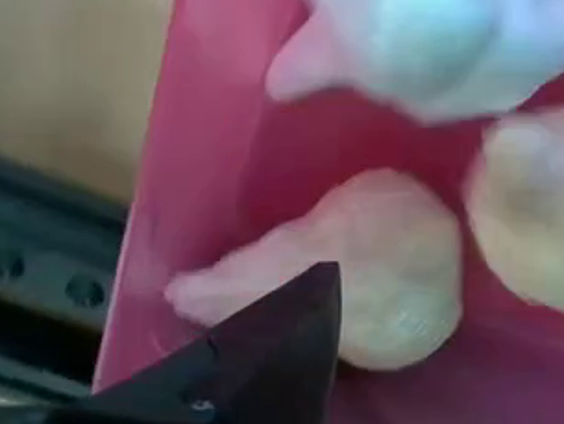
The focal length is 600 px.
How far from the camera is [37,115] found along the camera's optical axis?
6.91 inches

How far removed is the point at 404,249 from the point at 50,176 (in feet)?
0.35

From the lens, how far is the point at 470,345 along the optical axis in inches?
7.22

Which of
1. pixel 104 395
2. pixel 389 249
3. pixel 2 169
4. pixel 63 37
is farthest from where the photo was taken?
pixel 2 169

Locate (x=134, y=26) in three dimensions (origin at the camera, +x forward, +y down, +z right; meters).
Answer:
(0.156, -0.046, -0.035)

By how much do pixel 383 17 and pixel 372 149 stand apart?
6.4cm

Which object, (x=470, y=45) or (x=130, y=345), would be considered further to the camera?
(x=130, y=345)

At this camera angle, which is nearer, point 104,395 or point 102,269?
point 104,395

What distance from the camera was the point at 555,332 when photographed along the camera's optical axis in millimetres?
182

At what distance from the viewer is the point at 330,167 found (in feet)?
0.50

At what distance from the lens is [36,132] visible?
0.587 feet

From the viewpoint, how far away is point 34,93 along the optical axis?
0.563 feet

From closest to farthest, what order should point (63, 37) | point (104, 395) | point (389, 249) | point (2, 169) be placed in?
1. point (104, 395)
2. point (389, 249)
3. point (63, 37)
4. point (2, 169)

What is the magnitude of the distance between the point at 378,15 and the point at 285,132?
6.5cm

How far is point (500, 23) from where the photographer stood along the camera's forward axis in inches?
3.38

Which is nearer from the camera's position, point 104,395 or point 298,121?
point 104,395

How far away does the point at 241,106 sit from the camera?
0.462ft

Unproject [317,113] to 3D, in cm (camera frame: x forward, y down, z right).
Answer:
(14.5, -2.4, 0.9)

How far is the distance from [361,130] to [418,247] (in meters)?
0.03

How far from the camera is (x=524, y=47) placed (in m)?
0.09

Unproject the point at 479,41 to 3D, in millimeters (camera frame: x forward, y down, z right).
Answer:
(86, -26, 30)

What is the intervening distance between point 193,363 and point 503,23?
0.212 ft

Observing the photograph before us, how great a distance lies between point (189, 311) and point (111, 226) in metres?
0.04
